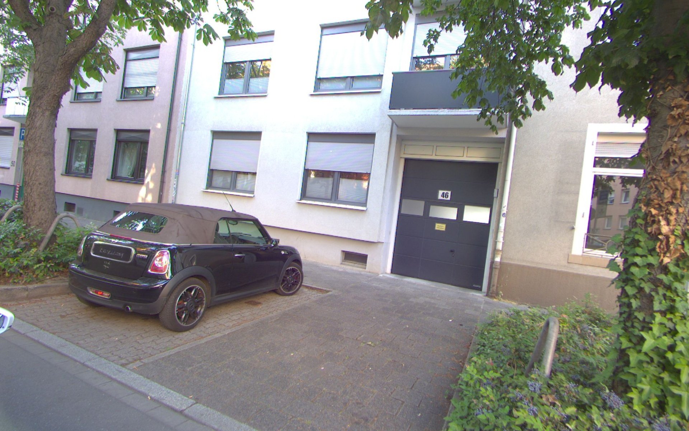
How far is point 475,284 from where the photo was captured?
343 inches

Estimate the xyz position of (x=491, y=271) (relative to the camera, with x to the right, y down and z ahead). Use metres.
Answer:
(3.25, 1.00, 7.93)

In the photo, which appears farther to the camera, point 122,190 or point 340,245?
point 122,190

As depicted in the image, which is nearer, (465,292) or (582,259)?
(582,259)

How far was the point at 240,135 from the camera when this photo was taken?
11206 mm

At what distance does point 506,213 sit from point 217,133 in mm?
9076

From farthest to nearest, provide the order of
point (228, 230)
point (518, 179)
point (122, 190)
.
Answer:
point (122, 190)
point (518, 179)
point (228, 230)

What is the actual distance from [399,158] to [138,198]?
9736mm

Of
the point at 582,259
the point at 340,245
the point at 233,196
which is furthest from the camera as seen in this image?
the point at 233,196

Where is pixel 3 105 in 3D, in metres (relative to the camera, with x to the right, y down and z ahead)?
(-17.24, -5.80, 17.83)

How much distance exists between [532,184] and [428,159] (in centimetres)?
256

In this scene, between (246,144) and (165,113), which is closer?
(246,144)

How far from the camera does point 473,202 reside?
8.81m

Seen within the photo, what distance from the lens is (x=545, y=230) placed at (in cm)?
757

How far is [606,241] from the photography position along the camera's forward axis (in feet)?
24.0

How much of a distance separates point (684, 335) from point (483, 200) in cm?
687

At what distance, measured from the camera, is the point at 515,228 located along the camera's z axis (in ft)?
25.7

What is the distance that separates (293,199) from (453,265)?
469 centimetres

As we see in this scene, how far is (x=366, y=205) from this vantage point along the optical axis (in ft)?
30.7

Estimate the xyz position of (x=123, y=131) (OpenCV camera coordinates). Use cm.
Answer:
(-861, -346, 1369)

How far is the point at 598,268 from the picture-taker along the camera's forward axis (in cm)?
715

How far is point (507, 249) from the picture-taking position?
7889mm

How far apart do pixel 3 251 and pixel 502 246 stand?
8.64m
